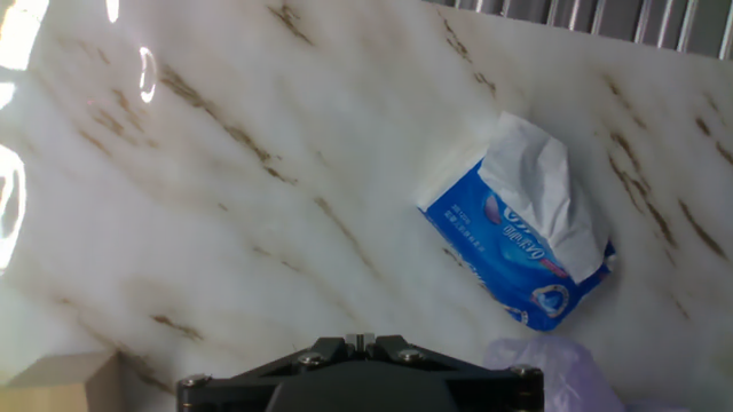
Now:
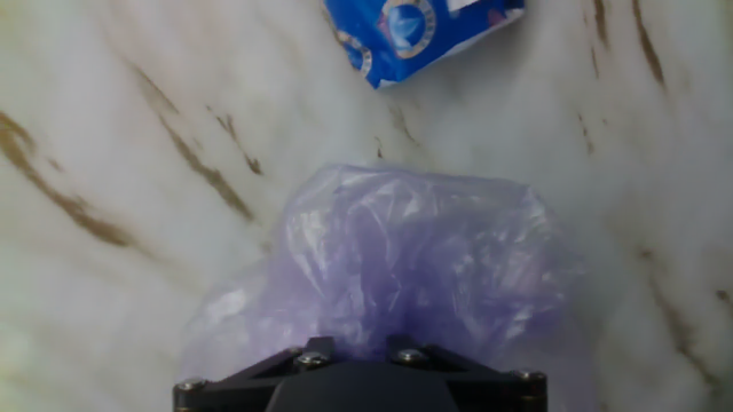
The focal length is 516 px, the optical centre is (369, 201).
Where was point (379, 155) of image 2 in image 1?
hidden
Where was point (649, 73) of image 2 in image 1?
[711, 254]
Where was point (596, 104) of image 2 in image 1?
[679, 286]
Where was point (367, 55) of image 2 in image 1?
[523, 313]
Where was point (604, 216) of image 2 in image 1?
[709, 359]
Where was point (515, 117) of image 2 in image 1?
[625, 311]
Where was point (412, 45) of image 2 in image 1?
[557, 309]
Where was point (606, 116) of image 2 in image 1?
[689, 291]
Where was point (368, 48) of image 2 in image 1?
[524, 310]
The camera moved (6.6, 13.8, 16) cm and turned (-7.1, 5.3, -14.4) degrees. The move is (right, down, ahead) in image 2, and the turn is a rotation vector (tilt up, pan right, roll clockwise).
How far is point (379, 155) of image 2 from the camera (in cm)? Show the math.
Match in image 1: hidden, so can't triangulate
Depth by eye ~ 31.6 cm
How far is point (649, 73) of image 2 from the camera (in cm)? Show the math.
Match in image 1: (711, 254)
Lens distortion: small
With the camera's turn undone = (711, 254) rotated by (7.1, -5.3, 14.4) degrees = (628, 261)
Disparity in y = 261 - 73 = 188 px
Pixels from centre = 261 - 201 = 60 px
Depth = (focal length * move down - pixels from centre * move ahead) / disparity = (516 * 13.8 - 60 * 16) / 188 = (7120.8 - 960) / 188 = 6160.8 / 188 = 32.8 cm
